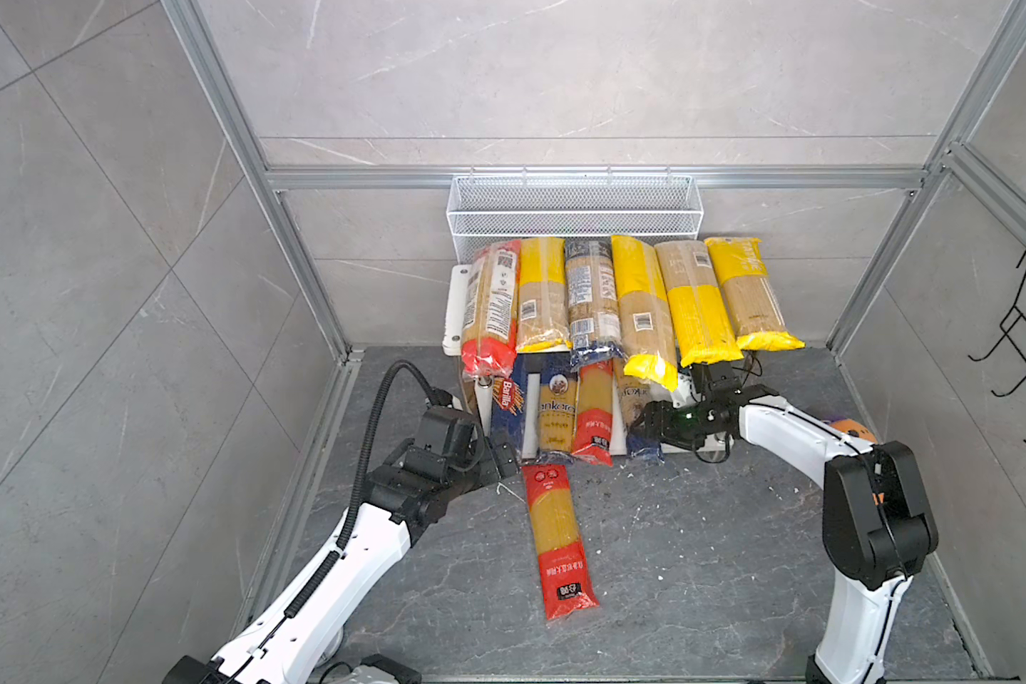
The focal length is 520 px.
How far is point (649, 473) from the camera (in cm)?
101.3
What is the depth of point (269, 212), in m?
0.964
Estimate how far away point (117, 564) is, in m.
0.655
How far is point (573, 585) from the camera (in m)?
0.845
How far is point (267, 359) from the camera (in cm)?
97.9
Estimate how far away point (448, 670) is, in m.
0.796
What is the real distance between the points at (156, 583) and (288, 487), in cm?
34.8
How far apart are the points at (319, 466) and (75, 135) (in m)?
0.635
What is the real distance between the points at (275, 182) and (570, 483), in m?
0.766
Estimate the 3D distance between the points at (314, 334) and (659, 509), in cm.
85.2
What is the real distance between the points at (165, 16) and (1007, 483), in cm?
142.2
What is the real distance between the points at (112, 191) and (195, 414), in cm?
31.0
